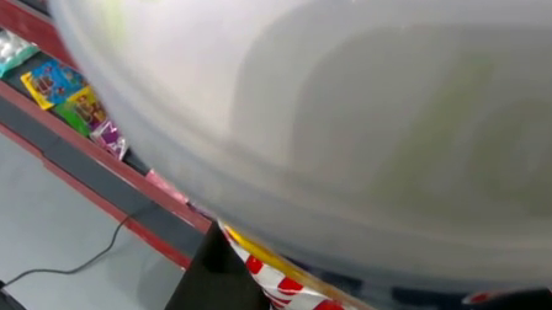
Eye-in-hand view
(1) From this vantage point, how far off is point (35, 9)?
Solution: ~1.6 ft.
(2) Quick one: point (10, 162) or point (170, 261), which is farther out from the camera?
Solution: Point (10, 162).
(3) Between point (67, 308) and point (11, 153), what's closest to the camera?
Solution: Point (67, 308).
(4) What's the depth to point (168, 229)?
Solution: ~3.9 ft.
